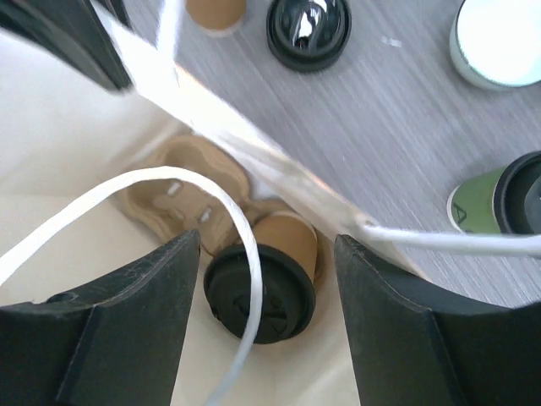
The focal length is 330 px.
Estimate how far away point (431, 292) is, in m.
0.081
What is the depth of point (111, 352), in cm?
6.9
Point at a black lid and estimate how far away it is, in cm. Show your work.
Location: (308, 31)
Edge pixels: (267, 35), (348, 35)
Apparent size = 348 − 267 = 81 px
Physical size ≈ 8.5 cm
Depth = focal length × physical size / apparent size = 330 × 8.5 / 81 = 34.6 cm
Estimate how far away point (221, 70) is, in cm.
37.6
